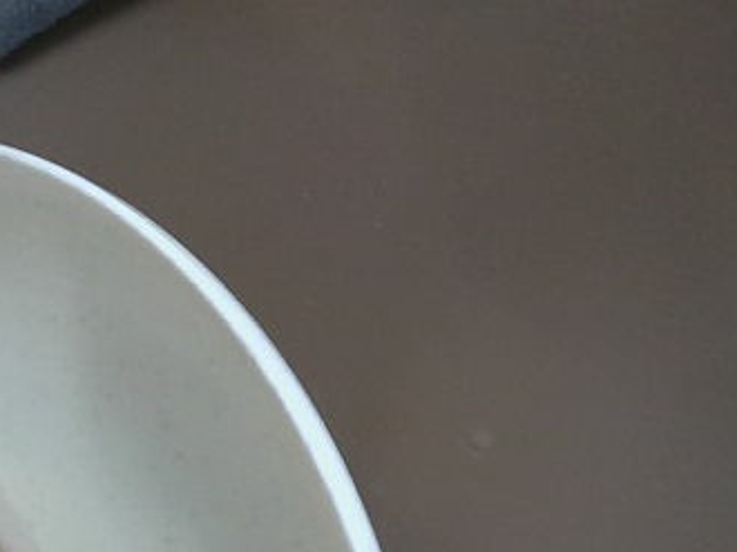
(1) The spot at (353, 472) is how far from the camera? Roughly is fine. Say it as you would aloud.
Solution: three hundred eight millimetres
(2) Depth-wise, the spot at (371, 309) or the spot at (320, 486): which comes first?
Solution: the spot at (320, 486)
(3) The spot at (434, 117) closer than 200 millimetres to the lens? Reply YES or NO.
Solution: NO
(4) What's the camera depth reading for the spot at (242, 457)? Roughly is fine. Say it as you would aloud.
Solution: one hundred eighty-five millimetres
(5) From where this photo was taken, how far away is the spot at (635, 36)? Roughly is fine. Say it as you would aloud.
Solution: two hundred seventy-four millimetres
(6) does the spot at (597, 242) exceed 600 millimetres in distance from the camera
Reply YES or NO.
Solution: NO
